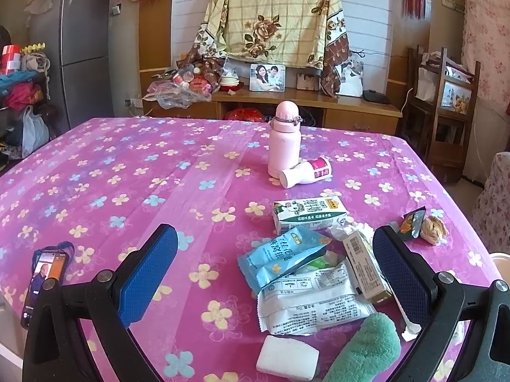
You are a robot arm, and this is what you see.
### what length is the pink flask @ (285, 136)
5.7 inches

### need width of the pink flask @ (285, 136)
2.6 inches

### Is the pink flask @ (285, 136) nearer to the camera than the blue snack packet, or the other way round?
the blue snack packet

